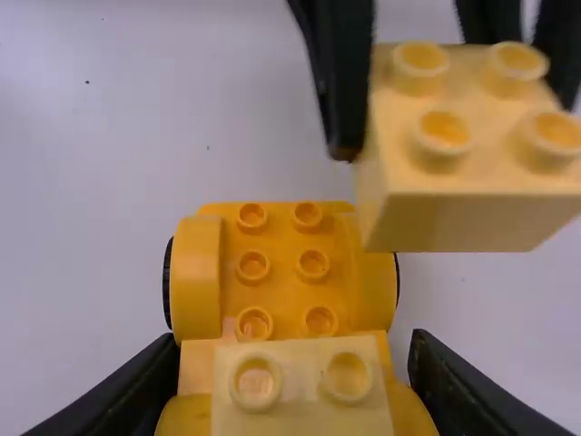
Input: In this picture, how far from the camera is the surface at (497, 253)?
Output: approx. 132 mm
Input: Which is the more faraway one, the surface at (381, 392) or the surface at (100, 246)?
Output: the surface at (100, 246)
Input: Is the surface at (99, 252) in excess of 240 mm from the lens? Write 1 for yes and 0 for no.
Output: 0
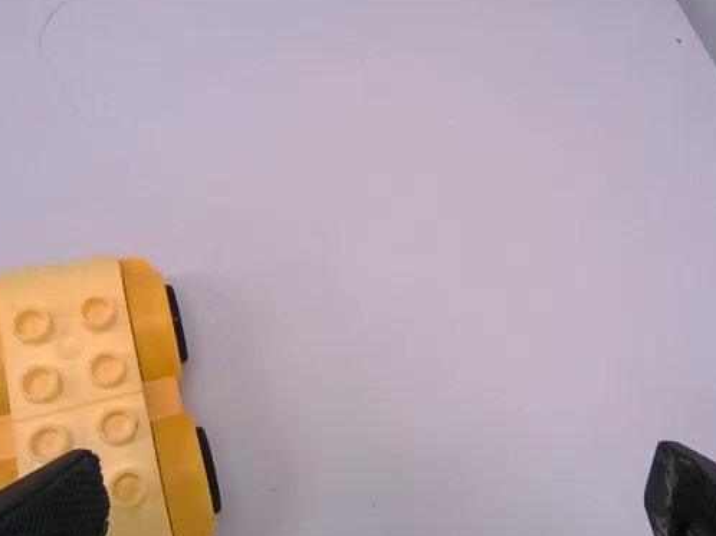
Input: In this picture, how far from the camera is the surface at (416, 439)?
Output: approx. 209 mm
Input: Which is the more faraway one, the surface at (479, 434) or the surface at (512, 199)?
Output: the surface at (512, 199)
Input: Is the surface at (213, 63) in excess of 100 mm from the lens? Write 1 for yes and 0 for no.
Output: 1
